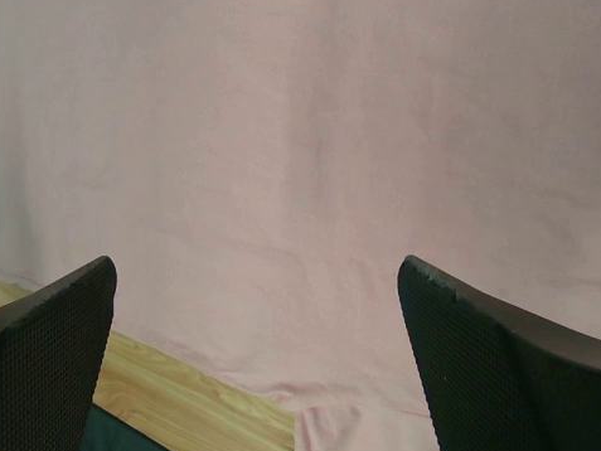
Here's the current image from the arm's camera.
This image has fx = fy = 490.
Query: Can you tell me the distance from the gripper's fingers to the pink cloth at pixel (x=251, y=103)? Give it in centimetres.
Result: 16.7 cm
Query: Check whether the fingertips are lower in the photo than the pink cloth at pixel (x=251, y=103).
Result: yes
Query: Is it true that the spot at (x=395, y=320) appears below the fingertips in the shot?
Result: yes
